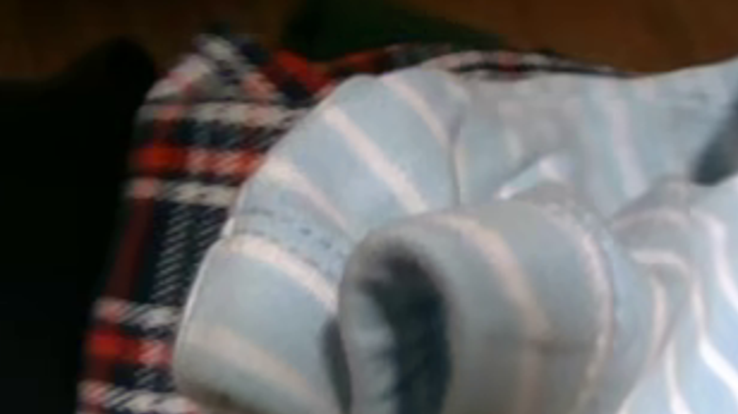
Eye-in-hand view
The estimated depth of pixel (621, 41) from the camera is 31 cm.
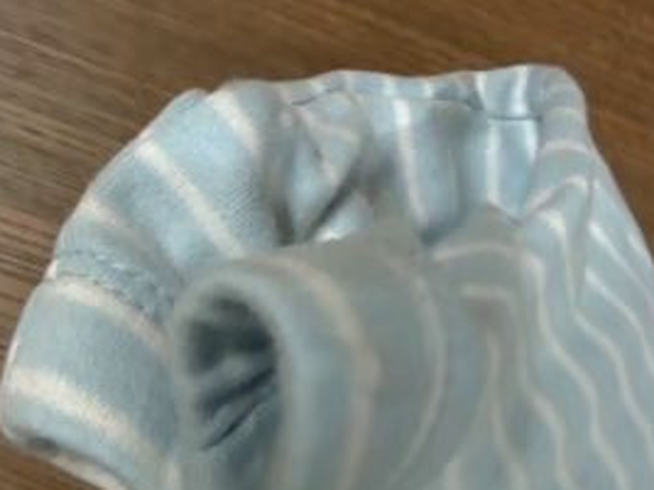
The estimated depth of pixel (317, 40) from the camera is 18 cm.
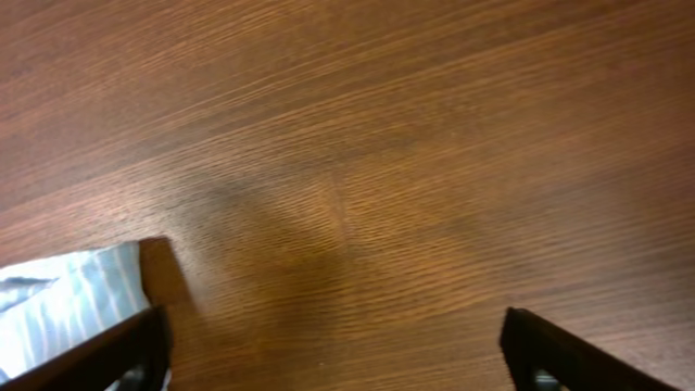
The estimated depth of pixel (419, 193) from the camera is 21 cm.
